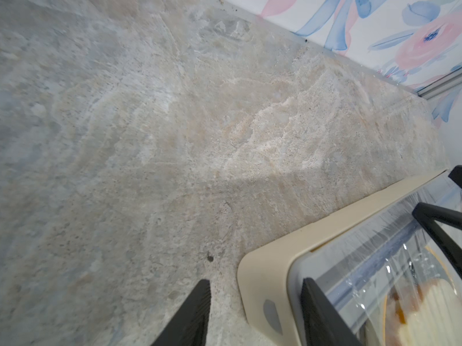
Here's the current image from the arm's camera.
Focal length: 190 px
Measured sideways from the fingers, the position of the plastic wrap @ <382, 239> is 9.3 centimeters right.
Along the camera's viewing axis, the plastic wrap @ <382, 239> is 14.4 centimeters out.
